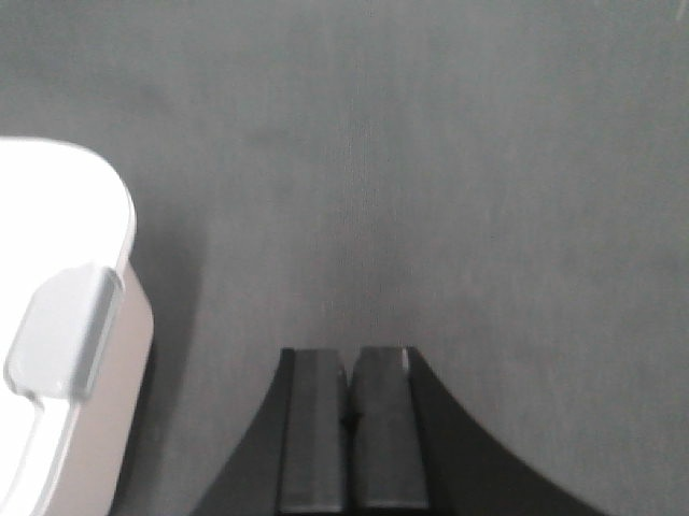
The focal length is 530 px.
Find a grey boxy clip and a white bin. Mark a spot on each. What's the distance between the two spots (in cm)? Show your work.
Grey boxy clip: at (58, 344), depth: about 23.8 cm
White bin: at (75, 309), depth: about 24.8 cm
Difference across the image: about 1.4 cm
Depth difference = 24.8 - 23.8 = 1.0 cm
Straight-line distance = sqrt(difference across the image^2 + depth difference^2) = sqrt(1.4^2 + 1.0^2) = 1.7 cm
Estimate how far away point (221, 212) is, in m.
0.494
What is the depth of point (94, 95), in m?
0.590
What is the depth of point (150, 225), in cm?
48.7
